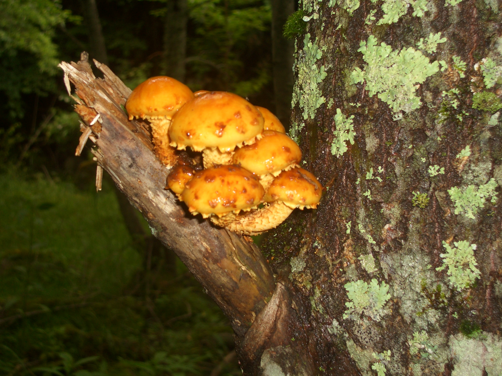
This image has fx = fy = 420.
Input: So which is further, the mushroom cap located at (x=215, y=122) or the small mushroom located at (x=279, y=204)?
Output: the small mushroom
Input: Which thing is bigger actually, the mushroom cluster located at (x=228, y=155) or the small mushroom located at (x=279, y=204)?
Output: the mushroom cluster
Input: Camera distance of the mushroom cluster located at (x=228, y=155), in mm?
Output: ~314 mm
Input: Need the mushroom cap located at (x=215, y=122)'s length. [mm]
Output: ~63 mm
